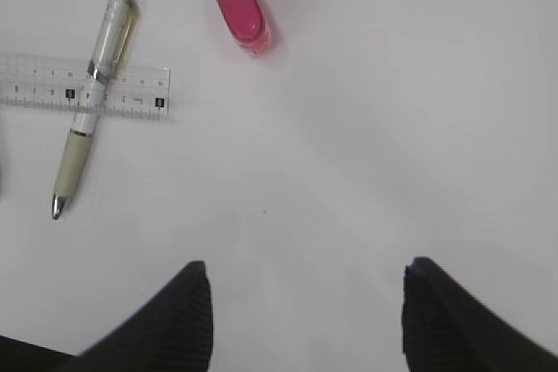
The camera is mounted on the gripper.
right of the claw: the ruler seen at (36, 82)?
No.
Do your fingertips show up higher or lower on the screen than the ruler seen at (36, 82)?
Lower.
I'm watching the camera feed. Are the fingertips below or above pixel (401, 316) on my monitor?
Above.
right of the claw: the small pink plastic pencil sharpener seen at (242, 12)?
No.
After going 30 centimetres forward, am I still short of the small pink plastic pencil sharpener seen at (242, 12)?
No.
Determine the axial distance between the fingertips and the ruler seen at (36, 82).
16.7 centimetres.
